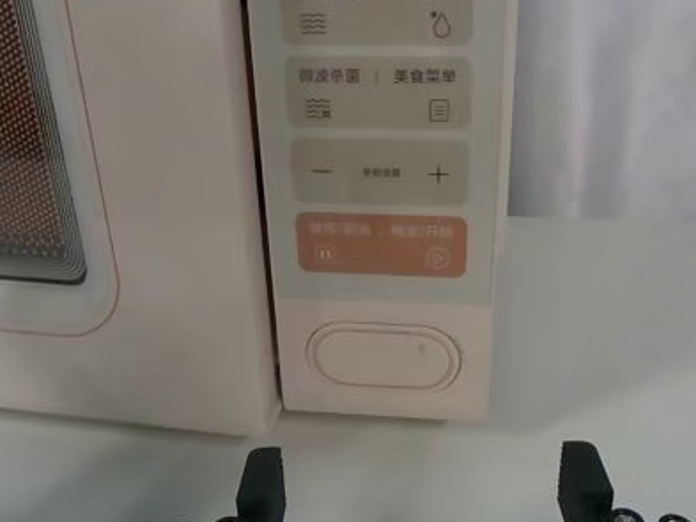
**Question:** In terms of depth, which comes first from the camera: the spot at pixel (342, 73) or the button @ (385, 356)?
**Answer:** the spot at pixel (342, 73)

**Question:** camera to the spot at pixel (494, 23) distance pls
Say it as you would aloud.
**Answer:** twenty centimetres

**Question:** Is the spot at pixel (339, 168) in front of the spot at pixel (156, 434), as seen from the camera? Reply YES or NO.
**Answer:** YES

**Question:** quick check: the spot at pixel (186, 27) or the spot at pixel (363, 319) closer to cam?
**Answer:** the spot at pixel (186, 27)

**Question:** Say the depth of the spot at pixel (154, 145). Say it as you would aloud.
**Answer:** twenty-four centimetres

